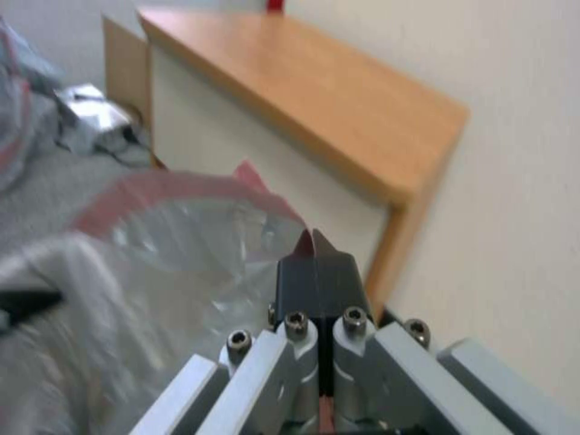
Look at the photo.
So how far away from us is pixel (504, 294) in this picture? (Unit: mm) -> approx. 581 mm
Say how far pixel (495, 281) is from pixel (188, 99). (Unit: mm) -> approx. 618 mm
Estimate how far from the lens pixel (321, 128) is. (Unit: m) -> approx. 0.298 m
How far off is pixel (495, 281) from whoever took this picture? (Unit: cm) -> approx. 58.4 cm
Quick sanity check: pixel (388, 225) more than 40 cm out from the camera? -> no
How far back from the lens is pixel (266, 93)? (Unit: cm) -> approx. 32.7 cm
